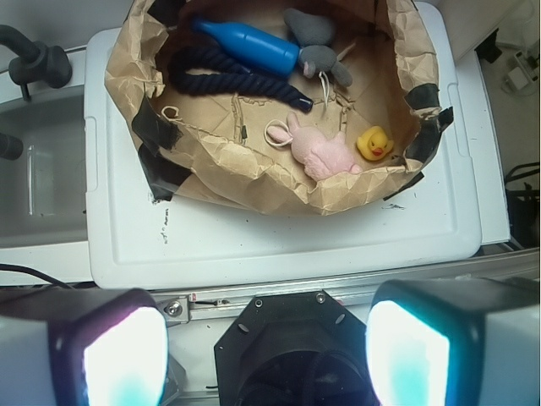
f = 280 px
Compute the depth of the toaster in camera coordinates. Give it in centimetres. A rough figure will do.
Can't see any toaster.
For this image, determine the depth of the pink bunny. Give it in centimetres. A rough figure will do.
26
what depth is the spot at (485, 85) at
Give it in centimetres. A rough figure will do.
32
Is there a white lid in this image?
Yep.
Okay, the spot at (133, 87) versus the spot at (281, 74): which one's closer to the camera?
spot at (133, 87)
